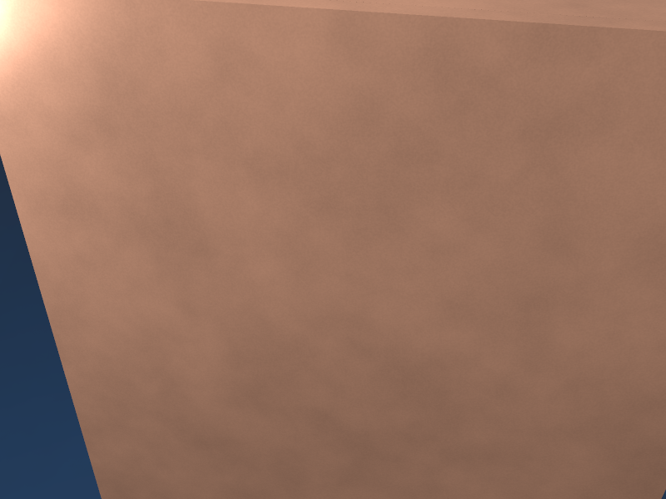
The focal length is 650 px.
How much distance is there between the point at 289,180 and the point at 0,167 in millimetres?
1387

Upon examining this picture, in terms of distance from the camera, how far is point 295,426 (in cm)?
32.6

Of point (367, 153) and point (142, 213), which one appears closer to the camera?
point (367, 153)

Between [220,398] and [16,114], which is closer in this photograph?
[16,114]

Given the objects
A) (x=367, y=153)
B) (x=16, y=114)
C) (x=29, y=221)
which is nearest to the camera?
(x=367, y=153)

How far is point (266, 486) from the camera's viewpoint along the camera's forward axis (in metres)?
0.358

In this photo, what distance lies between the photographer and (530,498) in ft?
1.051

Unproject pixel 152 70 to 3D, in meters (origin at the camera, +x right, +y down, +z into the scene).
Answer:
(-0.066, -0.065, 0.235)

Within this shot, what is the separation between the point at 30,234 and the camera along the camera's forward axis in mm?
291

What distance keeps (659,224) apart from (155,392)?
0.247 metres

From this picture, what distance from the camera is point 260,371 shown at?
30.9 cm

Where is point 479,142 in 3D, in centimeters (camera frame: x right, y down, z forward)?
(5.1, -3.7, 22.6)

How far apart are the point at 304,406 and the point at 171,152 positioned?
0.460ft

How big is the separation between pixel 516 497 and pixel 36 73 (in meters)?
0.290

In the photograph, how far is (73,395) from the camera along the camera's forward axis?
0.348 metres

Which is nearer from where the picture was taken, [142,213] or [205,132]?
[205,132]

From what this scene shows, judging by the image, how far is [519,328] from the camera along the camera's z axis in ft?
0.871

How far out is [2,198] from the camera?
1311 mm

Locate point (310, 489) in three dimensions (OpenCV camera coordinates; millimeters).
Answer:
(-12, 131, 352)

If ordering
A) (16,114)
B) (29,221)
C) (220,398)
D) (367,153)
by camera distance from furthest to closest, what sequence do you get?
(220,398) → (29,221) → (16,114) → (367,153)

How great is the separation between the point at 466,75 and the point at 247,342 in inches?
6.19

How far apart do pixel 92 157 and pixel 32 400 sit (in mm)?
712

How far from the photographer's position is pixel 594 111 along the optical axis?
0.212m
